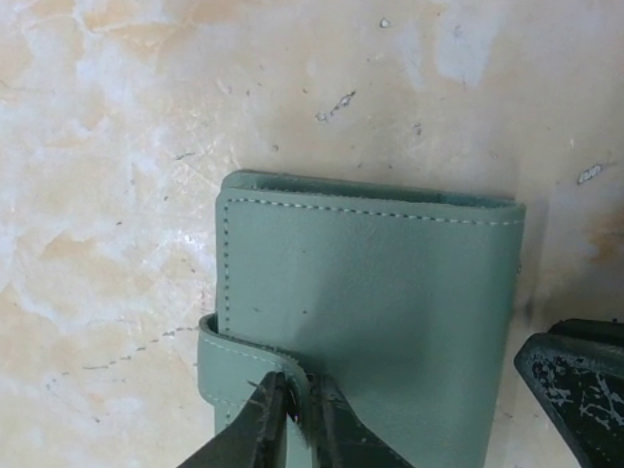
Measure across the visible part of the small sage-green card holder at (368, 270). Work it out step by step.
Real size ≈ 7.3 cm
Edges: (216, 312), (503, 351)
Size in the image = sqrt((503 - 216)^2 + (351 - 312)^2) = 290 px
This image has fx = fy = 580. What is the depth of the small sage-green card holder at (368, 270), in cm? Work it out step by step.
Distance from the camera = focal length * real size / size in the image = 580 * 7.3 / 290 = 14.6 cm
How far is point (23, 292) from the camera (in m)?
0.194
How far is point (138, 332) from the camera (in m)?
0.185
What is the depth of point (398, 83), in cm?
14.0
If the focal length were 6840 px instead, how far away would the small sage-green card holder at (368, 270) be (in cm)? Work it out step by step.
Distance from the camera = focal length * real size / size in the image = 6840 * 7.3 / 290 = 172.2 cm
